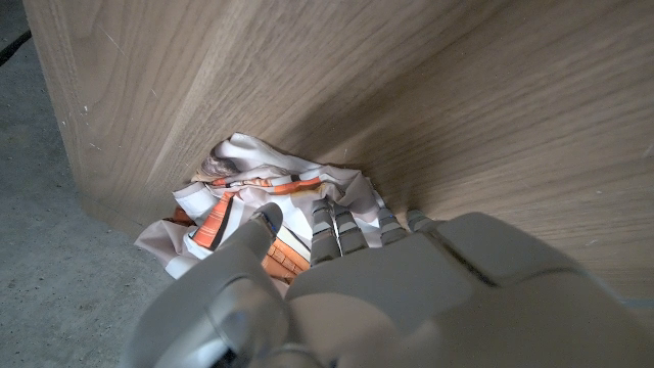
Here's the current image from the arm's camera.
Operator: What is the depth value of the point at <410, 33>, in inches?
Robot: about 4.1 inches
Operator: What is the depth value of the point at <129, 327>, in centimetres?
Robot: about 70.0 centimetres
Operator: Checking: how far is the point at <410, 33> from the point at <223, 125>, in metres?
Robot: about 0.145 metres
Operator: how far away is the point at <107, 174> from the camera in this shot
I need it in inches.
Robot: about 13.7 inches
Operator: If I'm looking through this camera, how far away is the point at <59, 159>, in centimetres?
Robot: about 72.2 centimetres
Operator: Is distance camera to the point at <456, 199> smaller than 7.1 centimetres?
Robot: no
